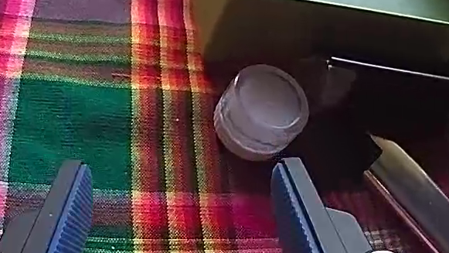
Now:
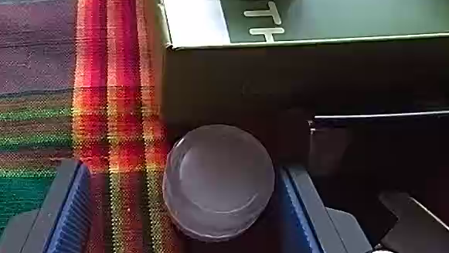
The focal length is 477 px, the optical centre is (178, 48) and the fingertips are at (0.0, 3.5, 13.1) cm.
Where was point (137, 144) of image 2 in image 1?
[183, 72]
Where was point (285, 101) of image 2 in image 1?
[306, 51]
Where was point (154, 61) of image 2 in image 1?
[199, 11]
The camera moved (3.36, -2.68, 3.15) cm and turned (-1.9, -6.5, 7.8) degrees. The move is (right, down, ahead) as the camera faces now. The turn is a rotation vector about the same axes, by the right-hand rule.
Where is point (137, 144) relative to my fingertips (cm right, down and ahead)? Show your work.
In image 1: (183, 72)
Lens distortion: small
Without the rotation = (183, 72) rotated by (1.9, 6.5, -7.8) degrees = (239, 52)
Shift in x = 239 - 137 = 102 px
Pixels from centre = 239 - 178 = 61 px
Depth = (focal length * move right - pixels from centre * move ahead) / shift = (477 * 3.36 - 61 * 3.15) / 102 = (1602.72 - 192.15) / 102 = 1410.57 / 102 = 13.8 cm
Right of the camera = (x - centre x) * depth / focal length = (137 - 178) * 13.8 / 477 = -1.2 cm
Down from the camera = (y - centre y) * depth / focal length = (144 - 48) * 13.8 / 477 = 2.8 cm
Offset = (right, down, depth) - fingertips = (-1.2, 2.8, 13.8) - (0.0, 3.5, 13.1) = (-1.2, -0.7, 0.7) cm
If I closed now, would that point be between the fingertips? maybe
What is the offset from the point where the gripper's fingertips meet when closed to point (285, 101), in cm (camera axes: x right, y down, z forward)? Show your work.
In image 1: (306, 51)
Lens distortion: small
Without the rotation = (306, 51) rotated by (1.9, 6.5, -7.8) degrees = (364, 13)
Shift in y = 13 - 101 = -88 px
Pixels from centre = 13 - 48 = -35 px
Depth = (focal length * move down - pixels from centre * move ahead) / shift = (477 * (-2.68) - (-35) * 3.15) / (-88) = (-1278.36 - (-110.25)) / (-88) = -1168.11 / (-88) = 13.3 cm
Right of the camera = (x - centre x) * depth / focal length = (285 - 178) * 13.3 / 477 = 3.0 cm
Down from the camera = (y - centre y) * depth / focal length = (101 - 48) * 13.3 / 477 = 1.5 cm
Offset = (right, down, depth) - fingertips = (3.0, 1.5, 13.3) - (0.0, 3.5, 13.1) = (3.0, -2.0, 0.2) cm
If I closed now, would that point be between the fingertips? no
